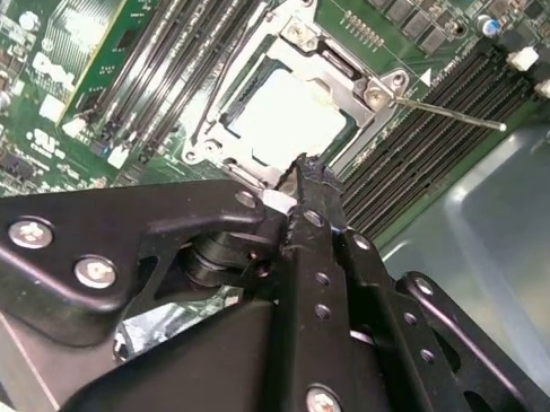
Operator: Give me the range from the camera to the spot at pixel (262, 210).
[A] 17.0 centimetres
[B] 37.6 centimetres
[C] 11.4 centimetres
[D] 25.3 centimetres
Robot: [C] 11.4 centimetres
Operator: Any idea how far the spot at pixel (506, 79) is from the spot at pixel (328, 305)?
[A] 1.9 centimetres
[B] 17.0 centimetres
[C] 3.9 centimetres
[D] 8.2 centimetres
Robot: [B] 17.0 centimetres
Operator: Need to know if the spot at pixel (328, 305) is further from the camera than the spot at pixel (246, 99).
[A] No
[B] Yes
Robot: [A] No
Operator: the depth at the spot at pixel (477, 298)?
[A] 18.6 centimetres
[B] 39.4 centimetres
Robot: [A] 18.6 centimetres
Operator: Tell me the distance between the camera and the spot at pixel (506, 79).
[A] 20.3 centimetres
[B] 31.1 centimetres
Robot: [A] 20.3 centimetres
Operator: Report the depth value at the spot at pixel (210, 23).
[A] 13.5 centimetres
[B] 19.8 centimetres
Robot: [B] 19.8 centimetres
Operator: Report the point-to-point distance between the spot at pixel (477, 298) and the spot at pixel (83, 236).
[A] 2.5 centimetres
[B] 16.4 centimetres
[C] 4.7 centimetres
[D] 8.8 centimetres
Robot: [B] 16.4 centimetres
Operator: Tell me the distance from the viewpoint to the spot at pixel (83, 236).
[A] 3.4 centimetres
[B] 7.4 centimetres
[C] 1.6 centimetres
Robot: [B] 7.4 centimetres
